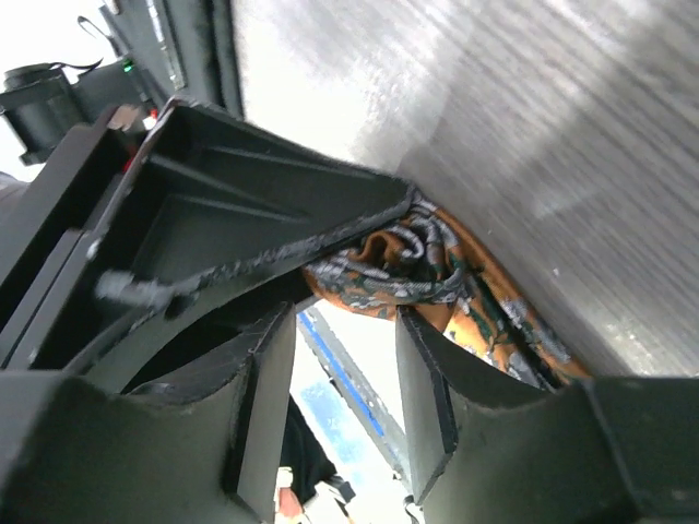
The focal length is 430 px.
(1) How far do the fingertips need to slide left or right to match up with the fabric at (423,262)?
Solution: Right by 2.6 cm.
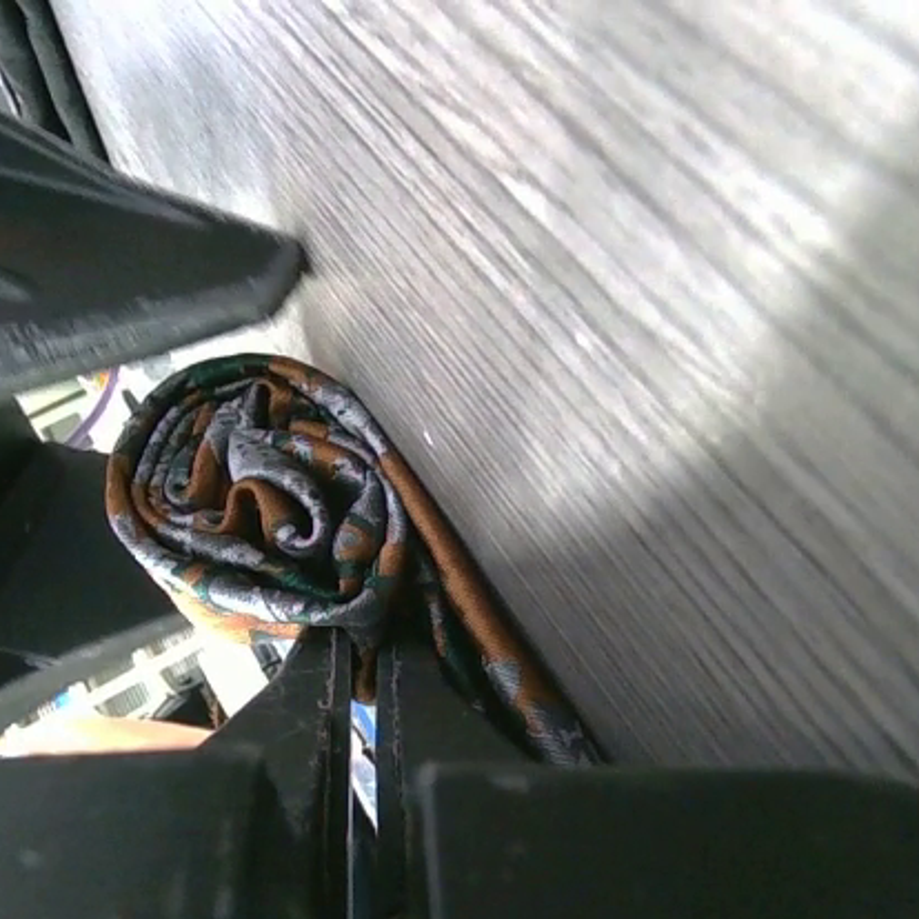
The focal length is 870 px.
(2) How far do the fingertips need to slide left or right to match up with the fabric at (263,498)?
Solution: Left by 1.6 cm.
